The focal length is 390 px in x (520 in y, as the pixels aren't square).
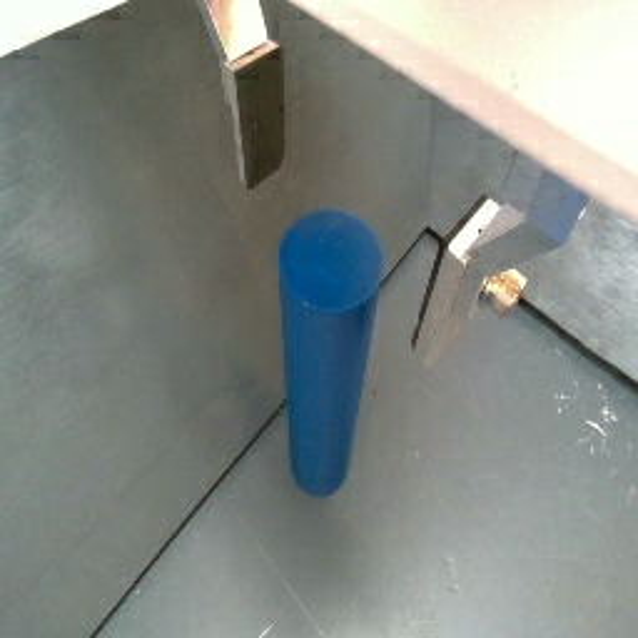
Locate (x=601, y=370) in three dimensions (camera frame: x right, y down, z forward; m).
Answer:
(0.229, 0.029, 0.304)

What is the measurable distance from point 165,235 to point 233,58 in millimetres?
125

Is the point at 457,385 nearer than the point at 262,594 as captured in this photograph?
No

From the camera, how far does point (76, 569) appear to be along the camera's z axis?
0.686 feet

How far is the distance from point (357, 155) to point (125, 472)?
0.233 m

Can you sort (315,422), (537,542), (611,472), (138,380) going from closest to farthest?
(315,422) → (138,380) → (537,542) → (611,472)

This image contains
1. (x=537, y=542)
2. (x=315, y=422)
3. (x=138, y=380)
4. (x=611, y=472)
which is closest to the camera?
(x=315, y=422)

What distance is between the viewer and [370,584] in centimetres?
23.4

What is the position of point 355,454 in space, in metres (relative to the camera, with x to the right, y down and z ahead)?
(0.030, 0.069, 0.271)

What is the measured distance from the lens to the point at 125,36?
0.216 m

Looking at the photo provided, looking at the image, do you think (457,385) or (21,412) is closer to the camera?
(21,412)

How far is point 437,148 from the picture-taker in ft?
1.176

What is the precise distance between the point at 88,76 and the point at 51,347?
0.360 feet

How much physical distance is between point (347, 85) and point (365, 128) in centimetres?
2.8

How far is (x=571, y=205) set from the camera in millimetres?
87

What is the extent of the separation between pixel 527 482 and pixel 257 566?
0.184 metres

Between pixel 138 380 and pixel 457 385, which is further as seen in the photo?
pixel 457 385

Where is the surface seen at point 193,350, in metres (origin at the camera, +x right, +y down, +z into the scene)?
(-0.074, 0.013, 0.243)

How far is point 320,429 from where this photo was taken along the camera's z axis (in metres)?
0.196

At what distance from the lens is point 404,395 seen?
0.293 meters

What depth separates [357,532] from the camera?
248 mm

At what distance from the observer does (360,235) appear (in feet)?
0.505

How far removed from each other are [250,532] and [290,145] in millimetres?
197
